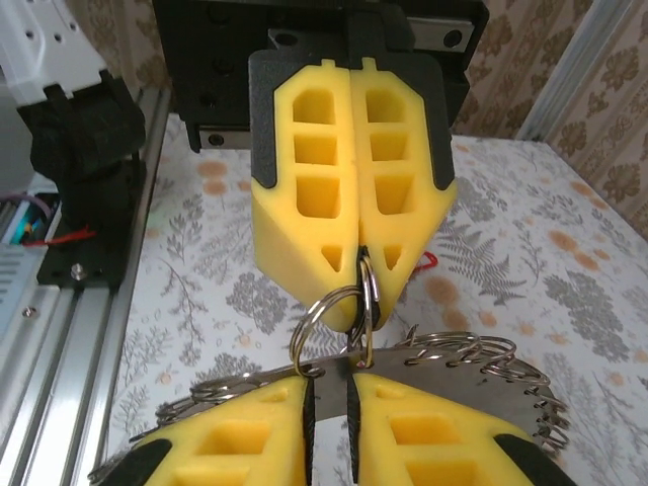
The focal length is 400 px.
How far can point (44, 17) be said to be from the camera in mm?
294

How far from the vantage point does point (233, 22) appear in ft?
0.360

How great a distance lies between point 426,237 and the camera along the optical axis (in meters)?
0.094

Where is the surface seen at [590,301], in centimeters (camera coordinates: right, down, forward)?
(32.0, 7.1, 47.5)

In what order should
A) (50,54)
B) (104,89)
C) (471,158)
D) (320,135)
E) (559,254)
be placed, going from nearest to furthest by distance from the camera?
1. (320,135)
2. (50,54)
3. (104,89)
4. (559,254)
5. (471,158)

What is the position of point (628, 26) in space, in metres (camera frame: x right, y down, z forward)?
(0.510, -0.365, 0.663)

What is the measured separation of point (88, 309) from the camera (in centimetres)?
35.2

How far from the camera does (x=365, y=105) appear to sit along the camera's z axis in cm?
9.9

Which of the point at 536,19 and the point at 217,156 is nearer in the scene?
the point at 217,156

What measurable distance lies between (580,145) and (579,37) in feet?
0.628

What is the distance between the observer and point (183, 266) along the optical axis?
40.3 cm

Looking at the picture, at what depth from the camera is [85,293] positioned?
0.362 meters

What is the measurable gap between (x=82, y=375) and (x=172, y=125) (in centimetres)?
39.6

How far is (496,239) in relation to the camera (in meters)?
0.529

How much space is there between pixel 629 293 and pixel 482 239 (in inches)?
7.65

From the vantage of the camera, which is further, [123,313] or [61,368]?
[123,313]

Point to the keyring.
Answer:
(466, 354)

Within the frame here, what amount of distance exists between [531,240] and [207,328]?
43.8 centimetres
